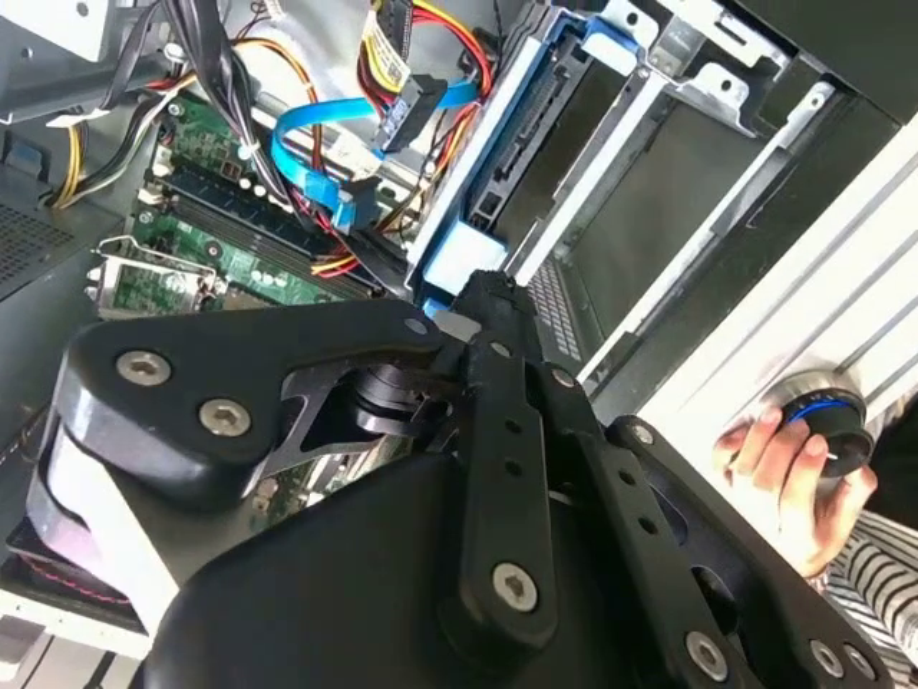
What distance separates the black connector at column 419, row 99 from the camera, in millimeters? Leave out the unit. 156
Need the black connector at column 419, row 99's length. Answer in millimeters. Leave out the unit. 24
